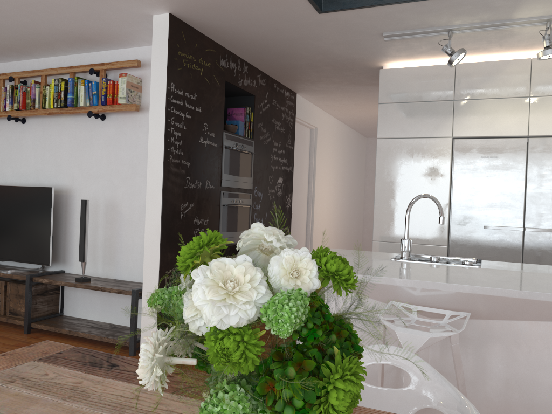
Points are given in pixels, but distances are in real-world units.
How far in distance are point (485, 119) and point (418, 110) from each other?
546mm

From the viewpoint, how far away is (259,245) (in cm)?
70

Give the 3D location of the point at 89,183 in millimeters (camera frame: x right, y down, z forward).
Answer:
(-1691, -217, 4328)

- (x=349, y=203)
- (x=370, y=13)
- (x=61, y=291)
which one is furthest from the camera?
(x=349, y=203)

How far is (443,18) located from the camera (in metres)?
3.23

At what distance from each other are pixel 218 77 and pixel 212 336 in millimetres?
3577

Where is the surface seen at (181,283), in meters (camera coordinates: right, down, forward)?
(-0.13, 0.11, 0.66)

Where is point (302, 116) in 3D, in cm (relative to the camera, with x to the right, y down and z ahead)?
(32, -110, 582)

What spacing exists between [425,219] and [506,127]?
0.98 metres

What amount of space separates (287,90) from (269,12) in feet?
6.80

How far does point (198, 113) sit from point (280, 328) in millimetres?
3324

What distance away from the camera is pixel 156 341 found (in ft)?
2.13

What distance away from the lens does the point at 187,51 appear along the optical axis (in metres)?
3.55

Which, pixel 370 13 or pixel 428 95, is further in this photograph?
pixel 428 95

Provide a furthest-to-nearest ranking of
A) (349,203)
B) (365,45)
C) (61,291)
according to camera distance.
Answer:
1. (349,203)
2. (61,291)
3. (365,45)

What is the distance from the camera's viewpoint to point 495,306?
7.09 ft

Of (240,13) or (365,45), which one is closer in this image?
(240,13)

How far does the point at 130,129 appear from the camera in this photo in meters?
4.15

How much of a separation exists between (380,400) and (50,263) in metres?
3.52

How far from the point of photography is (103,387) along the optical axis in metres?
1.18

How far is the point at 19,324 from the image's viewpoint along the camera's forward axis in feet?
14.4

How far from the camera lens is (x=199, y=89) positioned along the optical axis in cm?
371

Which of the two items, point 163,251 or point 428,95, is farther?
point 428,95
